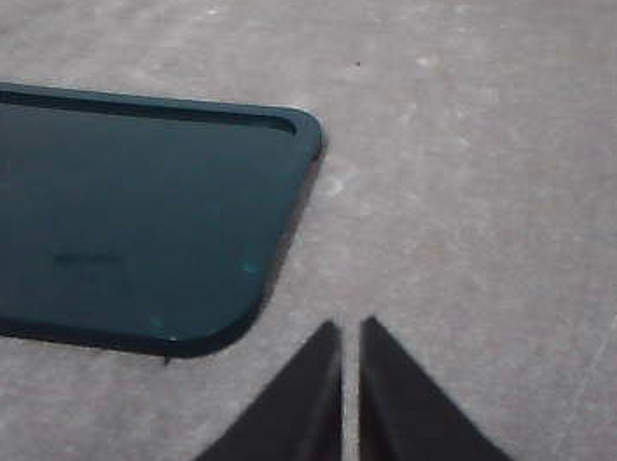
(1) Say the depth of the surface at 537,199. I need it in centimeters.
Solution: Approx. 34.6 centimeters
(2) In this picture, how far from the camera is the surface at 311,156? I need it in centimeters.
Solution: Approx. 36.8 centimeters
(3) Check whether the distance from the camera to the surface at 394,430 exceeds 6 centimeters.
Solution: Yes
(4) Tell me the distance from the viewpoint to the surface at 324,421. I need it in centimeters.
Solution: Approx. 9.7 centimeters
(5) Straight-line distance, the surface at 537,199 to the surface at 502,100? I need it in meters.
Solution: Approx. 0.091 meters
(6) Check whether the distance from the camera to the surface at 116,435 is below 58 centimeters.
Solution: Yes
